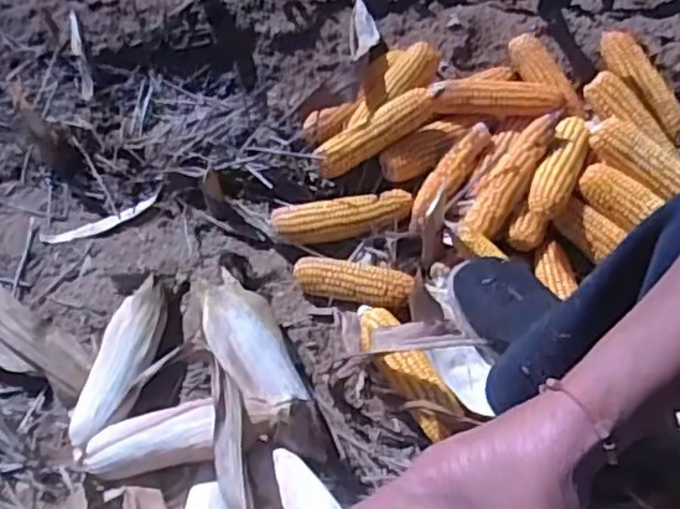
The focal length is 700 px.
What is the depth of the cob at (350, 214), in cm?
91.8
